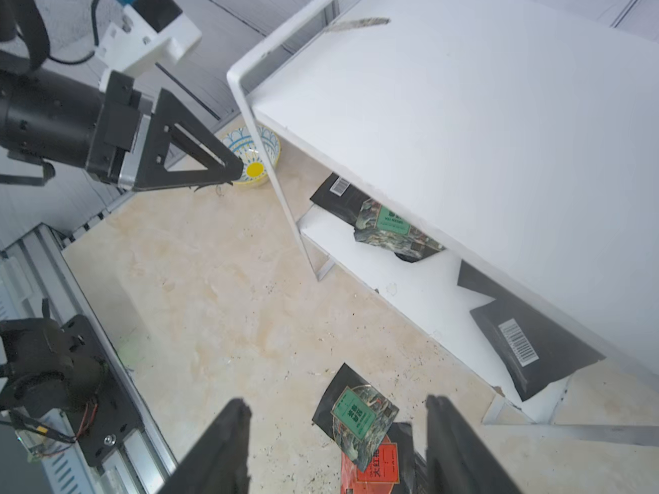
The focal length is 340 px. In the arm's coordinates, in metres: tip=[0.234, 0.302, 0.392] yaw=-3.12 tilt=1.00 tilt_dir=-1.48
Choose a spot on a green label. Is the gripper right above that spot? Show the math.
Green label: pixel (352, 411)
Going straight down, the gripper lands at: (373, 422)
Offset right in the picture ≈ -0.027 m
Offset up in the picture ≈ 0.011 m
Picture right, in the arm's axes = (cos(yaw), sin(yaw)) = (cos(-3.12), sin(-3.12)) = (-1.000, -0.022)
Picture up, in the arm's axes = (-sin(yaw), cos(yaw)) = (0.022, -1.000)
Move = offset right × picture right + offset up × picture up = -0.027 × (-1.000, -0.022) + 0.011 × (0.022, -1.000) = (0.027, -0.010) m
Goal = tip + move = (0.234, 0.302) + (0.027, -0.010) = (0.261, 0.292) m
Length of the move = √(0.027² + (-0.010)²) = 0.029 m
Lined up (within 0.02 m)? 0.029 ≥ 0.02, so no
